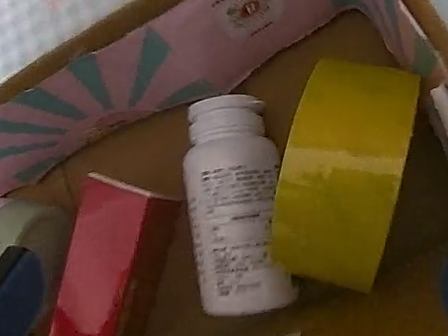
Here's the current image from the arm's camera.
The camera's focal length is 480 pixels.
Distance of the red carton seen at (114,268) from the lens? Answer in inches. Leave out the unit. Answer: 9.2
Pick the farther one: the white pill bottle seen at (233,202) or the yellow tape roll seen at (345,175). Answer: white pill bottle
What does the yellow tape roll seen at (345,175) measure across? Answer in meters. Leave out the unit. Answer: 0.041
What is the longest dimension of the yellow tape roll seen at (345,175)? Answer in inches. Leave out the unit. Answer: 3.4
